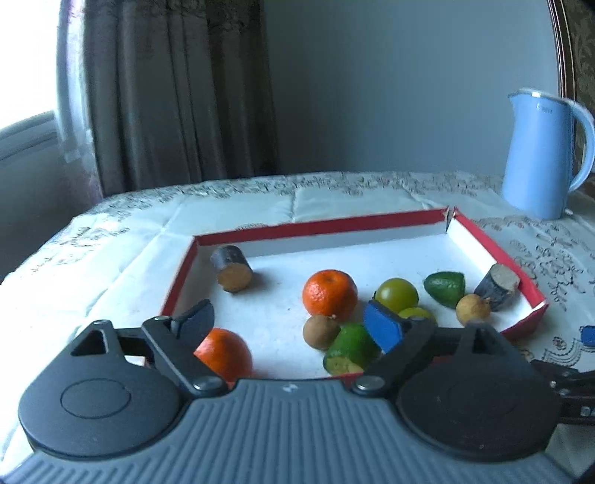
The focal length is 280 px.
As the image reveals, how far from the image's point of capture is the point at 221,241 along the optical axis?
30.2cm

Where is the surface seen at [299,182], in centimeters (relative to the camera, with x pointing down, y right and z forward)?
(-10.5, 1.8, 52.9)

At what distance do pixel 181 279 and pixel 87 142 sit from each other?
58.5 centimetres

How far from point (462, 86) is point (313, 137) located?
0.679 meters

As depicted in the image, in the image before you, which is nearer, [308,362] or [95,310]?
[308,362]

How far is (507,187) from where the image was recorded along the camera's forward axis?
0.410m

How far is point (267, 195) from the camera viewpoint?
0.478m

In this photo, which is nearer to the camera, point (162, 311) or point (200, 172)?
point (162, 311)

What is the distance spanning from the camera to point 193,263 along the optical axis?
0.278 m

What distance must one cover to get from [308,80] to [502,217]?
982 millimetres

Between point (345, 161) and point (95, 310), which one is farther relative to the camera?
point (345, 161)

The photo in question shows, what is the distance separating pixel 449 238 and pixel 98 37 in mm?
880

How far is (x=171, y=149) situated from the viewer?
76.1cm

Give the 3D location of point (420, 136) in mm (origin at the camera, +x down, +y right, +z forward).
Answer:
(-401, 521, 969)

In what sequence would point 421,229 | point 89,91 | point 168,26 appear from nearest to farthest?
point 421,229
point 89,91
point 168,26

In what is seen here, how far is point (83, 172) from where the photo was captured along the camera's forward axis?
1.893ft

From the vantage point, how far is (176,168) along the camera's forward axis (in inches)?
31.00

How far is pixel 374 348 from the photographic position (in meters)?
0.158

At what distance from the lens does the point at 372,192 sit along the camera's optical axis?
1.549 ft

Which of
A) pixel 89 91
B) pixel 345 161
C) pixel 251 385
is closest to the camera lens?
pixel 251 385

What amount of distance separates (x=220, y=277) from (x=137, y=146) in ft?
1.921

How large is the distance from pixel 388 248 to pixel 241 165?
0.972m

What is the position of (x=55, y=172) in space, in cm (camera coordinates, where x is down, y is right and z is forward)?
(-18.7, -67.7, 56.9)
